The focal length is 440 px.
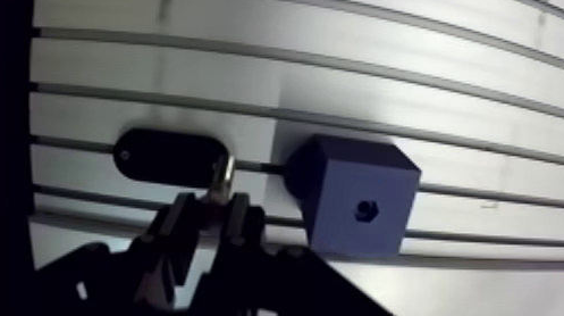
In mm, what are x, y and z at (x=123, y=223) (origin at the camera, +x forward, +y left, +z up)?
(397, 153, -62)

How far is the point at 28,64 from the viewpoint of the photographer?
33.9 cm

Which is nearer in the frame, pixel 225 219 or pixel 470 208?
pixel 225 219

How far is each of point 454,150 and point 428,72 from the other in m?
0.080

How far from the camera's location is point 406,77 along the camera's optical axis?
374mm

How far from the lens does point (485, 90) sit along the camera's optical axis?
381 millimetres

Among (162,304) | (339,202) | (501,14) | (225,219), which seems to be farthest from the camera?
(501,14)

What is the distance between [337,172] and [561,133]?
10.54 inches

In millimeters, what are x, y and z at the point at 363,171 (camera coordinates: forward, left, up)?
(315, -60, -9)

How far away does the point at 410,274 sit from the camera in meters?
0.419

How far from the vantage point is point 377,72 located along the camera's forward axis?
0.372 metres

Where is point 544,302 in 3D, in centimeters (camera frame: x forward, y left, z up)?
(44.8, -32.6, -17.9)

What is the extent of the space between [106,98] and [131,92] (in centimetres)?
2.3

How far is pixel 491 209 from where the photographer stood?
41.2cm

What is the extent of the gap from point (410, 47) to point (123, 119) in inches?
10.12

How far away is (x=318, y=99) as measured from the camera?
367 mm

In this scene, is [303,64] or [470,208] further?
[470,208]

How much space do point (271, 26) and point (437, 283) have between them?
306 mm

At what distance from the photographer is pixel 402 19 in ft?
1.170

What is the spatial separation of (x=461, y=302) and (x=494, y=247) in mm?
72

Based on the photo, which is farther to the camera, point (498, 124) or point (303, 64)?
point (498, 124)

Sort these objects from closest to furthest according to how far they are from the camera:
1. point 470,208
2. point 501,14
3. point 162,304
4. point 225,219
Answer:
point 162,304 → point 225,219 → point 501,14 → point 470,208

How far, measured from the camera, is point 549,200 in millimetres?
421
